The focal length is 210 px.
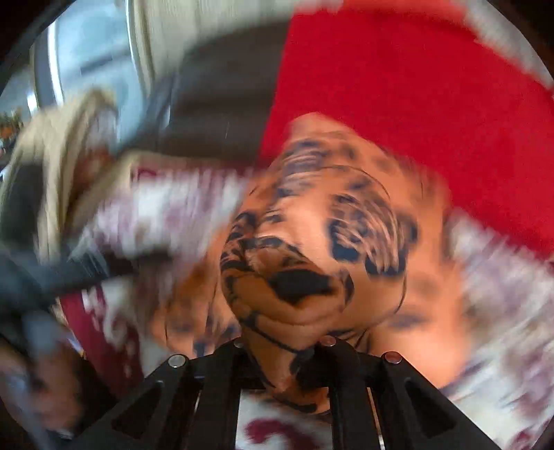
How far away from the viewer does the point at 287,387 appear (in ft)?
0.253

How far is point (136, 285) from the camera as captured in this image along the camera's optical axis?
8.58 inches

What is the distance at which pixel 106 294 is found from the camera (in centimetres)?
20.2

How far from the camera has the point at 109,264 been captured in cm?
13.9

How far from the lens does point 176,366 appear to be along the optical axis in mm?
67

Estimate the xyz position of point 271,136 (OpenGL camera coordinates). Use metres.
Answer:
(-0.018, 0.206, -0.412)

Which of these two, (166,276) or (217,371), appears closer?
(217,371)

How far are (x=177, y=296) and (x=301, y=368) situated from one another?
0.175m

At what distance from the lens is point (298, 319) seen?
0.071m

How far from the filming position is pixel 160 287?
0.716ft

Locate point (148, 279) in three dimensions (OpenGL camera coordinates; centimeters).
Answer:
(-16.3, -5.3, -22.6)

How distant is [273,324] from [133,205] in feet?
1.364

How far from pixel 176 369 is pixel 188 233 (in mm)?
257

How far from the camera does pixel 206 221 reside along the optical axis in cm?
32.0

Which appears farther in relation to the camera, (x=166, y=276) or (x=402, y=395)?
(x=166, y=276)

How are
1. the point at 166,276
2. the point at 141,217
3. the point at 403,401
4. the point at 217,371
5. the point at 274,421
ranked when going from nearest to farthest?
the point at 403,401 → the point at 217,371 → the point at 274,421 → the point at 166,276 → the point at 141,217

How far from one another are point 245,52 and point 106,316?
602 millimetres

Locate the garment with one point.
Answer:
(287, 276)
